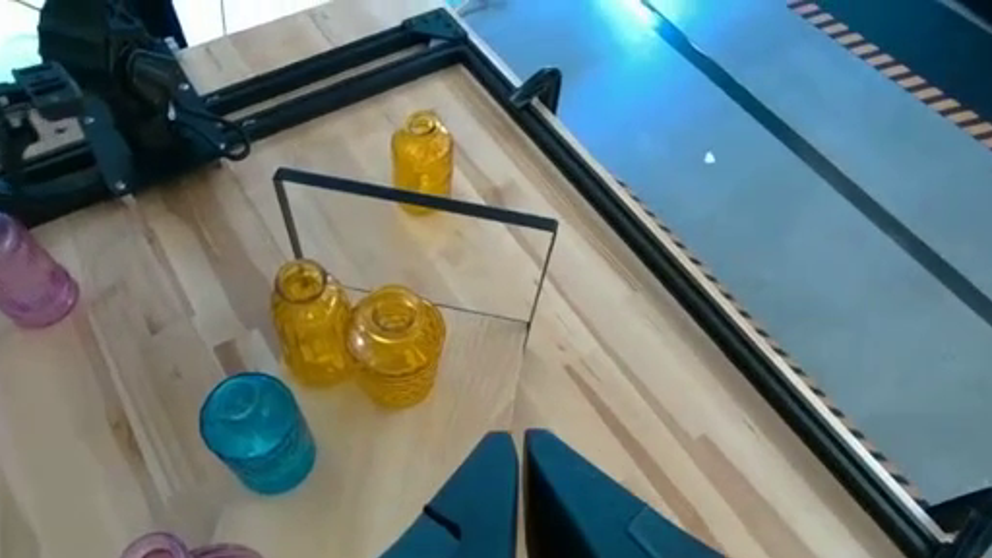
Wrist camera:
[request] need width of the yellow vase at 310,297
Measure in metres. Digits only.
[reply] 0.050
[request] If I'm looking through this camera, how far away is the yellow vase at 310,297 in metres? Digits only.
[reply] 0.430
